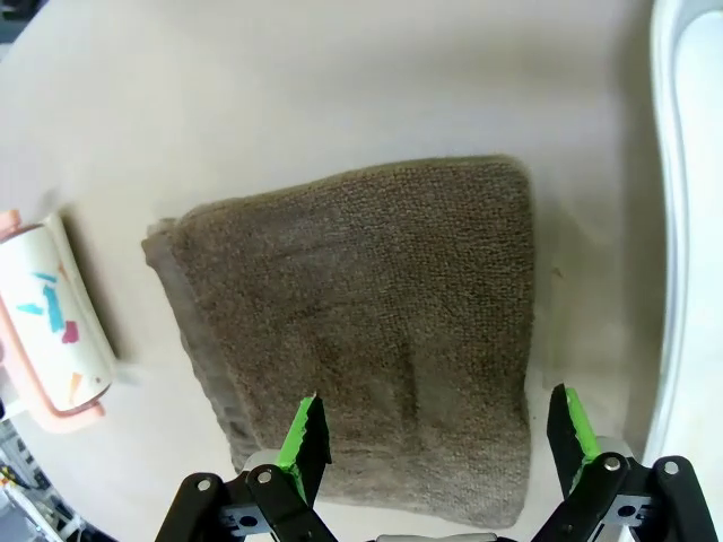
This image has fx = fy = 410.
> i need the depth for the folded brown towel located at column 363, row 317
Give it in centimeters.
15.0 cm
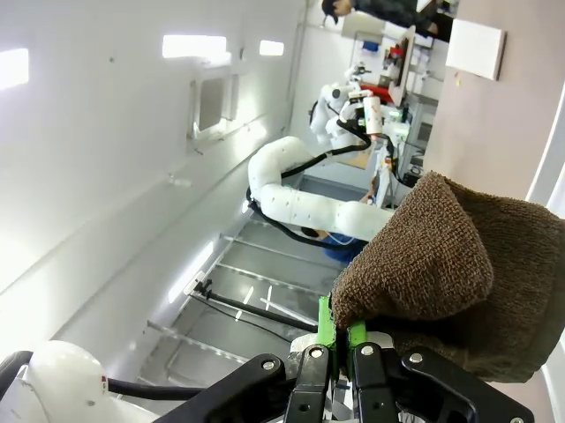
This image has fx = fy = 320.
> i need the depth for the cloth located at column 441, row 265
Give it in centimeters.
10.2 cm
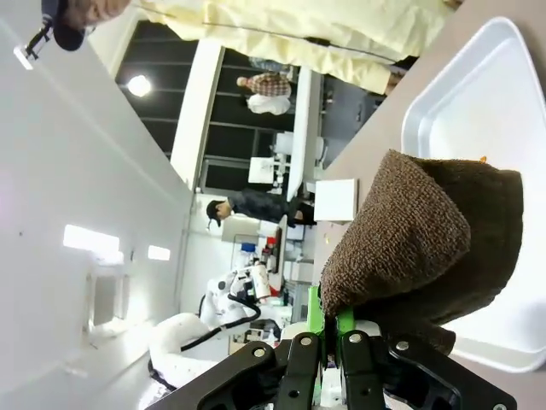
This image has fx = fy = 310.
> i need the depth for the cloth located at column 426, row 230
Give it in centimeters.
10.5 cm
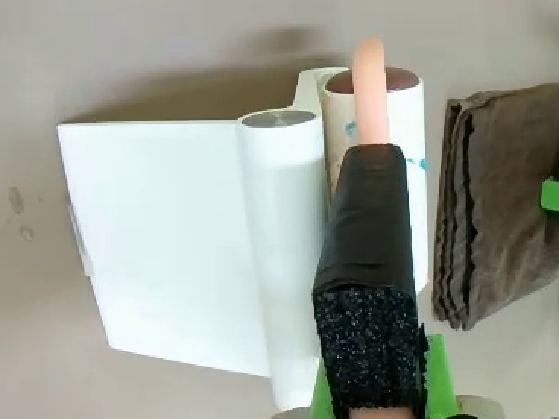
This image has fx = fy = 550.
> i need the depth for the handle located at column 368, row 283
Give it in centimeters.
9.8 cm
